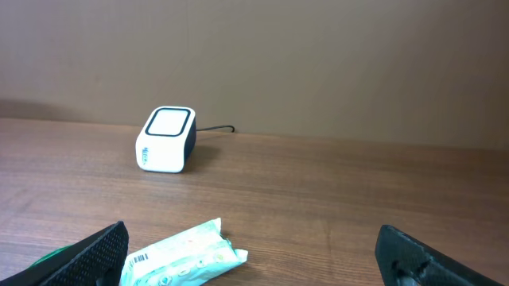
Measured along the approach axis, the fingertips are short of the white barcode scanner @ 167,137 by 34 centimeters.
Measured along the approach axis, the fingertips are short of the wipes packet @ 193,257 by 12 centimeters.
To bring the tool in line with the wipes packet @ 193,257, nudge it left.
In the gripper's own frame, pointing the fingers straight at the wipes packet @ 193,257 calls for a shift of 6 centimeters left and 15 centimeters down.
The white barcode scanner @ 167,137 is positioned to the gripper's left.
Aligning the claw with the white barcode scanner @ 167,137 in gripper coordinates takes 15 centimeters left and 11 centimeters down.
